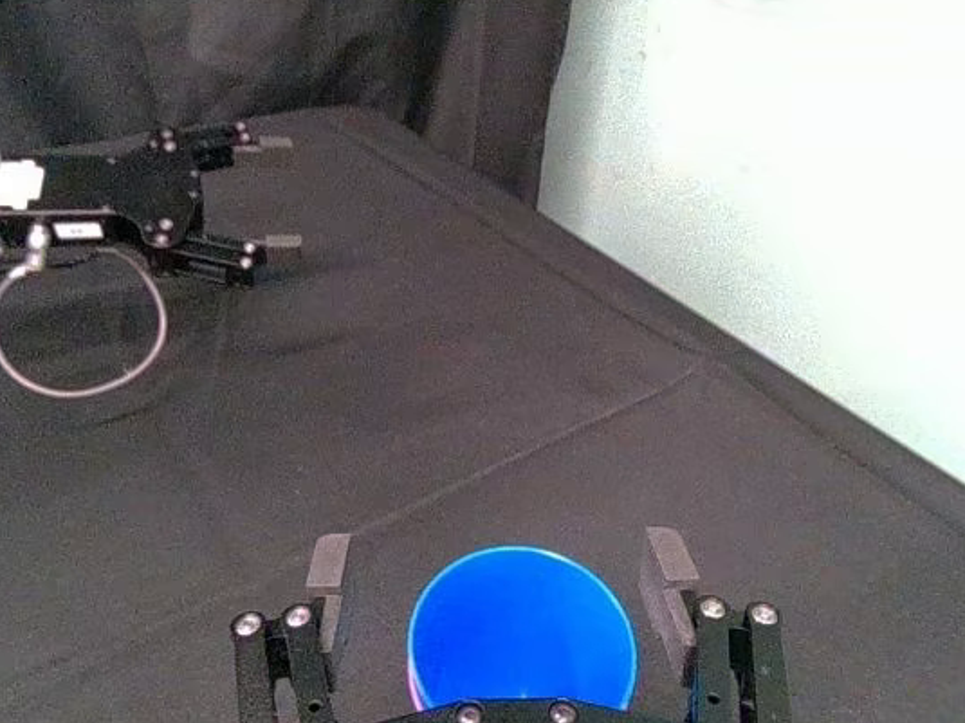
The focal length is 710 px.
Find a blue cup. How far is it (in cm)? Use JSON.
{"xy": [514, 622], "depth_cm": 24.0}
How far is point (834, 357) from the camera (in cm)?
70.8
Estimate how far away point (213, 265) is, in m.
0.354
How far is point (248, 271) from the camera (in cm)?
35.3
